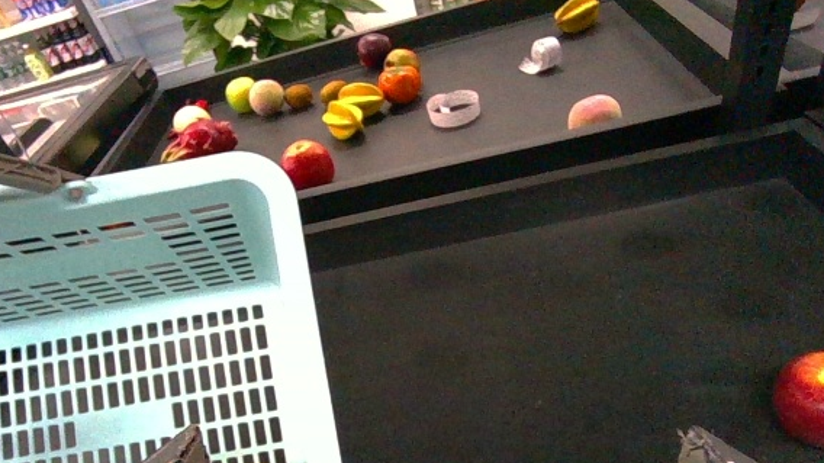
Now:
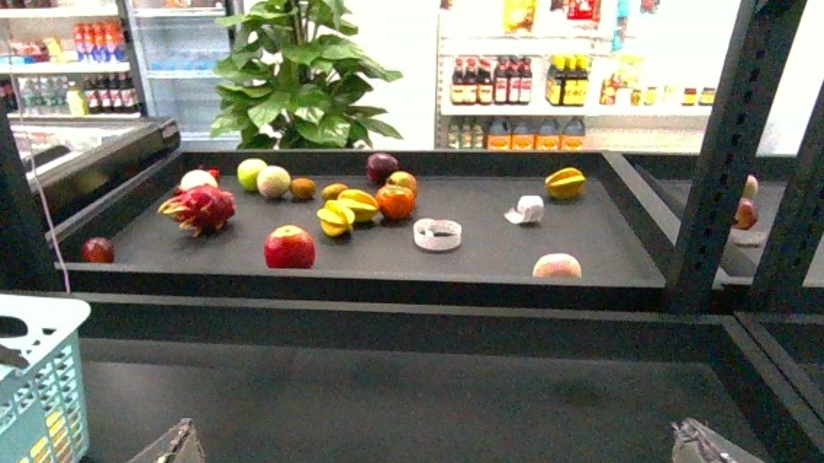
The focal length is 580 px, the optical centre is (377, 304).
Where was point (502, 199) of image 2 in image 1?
[511, 50]
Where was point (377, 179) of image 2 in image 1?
[373, 64]
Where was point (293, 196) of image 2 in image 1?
[291, 107]
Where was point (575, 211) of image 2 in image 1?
[593, 41]
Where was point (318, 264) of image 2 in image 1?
[339, 175]
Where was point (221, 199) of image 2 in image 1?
[219, 131]
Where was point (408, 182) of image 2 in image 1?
[407, 58]
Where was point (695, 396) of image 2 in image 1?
[779, 217]
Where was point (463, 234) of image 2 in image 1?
[481, 101]
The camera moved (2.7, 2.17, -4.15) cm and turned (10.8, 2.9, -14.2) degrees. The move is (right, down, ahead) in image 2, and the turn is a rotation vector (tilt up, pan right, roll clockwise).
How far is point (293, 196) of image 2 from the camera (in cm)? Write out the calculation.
In image 1: (291, 107)
Lens distortion: small
Without the rotation = (291, 107) rotated by (-10.8, -2.9, 14.2) degrees = (302, 203)
Disparity in x = 302 − 293 = 9 px, too small to triangulate
Depth by eye ≈ 143.5 cm
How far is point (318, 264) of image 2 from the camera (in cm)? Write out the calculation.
In image 1: (339, 175)
Lens distortion: small
Without the rotation = (339, 175) rotated by (-10.8, -2.9, 14.2) degrees = (330, 276)
Disparity in x = 330 − 318 = 12 px
Pixels from centre = 330 − 377 = -47 px
Depth = (focal length × move right − pixels from centre × move ahead) ÷ disparity = (580 × 2.7 − (-47) × (-4.15)) ÷ 12 = (1566 − 195.05) ÷ 12 = 1370.95 ÷ 12 = 114.2 cm
